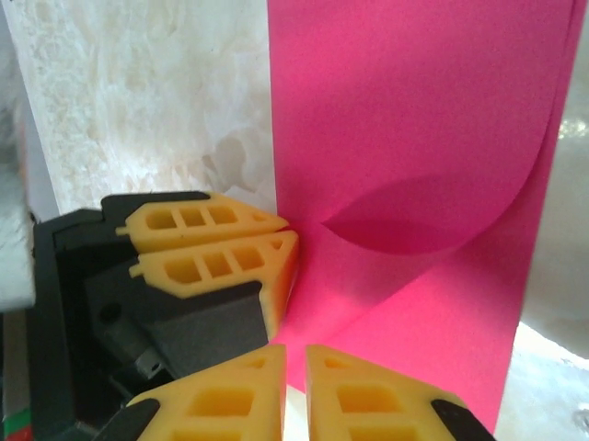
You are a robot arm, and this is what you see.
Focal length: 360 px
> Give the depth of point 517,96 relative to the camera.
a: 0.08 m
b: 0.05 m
a
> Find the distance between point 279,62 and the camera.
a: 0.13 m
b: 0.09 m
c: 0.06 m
a
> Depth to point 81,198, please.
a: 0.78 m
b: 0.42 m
b
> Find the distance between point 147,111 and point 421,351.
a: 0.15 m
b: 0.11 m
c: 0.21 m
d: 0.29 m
c
